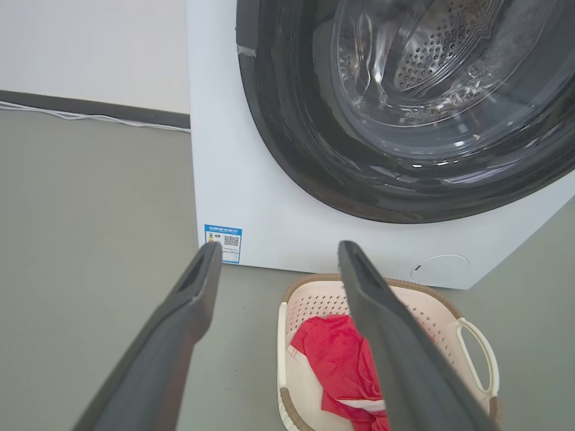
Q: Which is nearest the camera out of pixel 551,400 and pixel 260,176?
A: Should be pixel 260,176.
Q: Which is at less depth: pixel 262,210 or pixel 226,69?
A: Pixel 226,69 is closer to the camera.
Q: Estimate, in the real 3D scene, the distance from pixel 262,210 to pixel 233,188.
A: Close to 6.3 centimetres.
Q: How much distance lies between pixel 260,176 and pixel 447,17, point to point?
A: Just about 30.7 centimetres.
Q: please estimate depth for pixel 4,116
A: 87.6 centimetres, roughly.
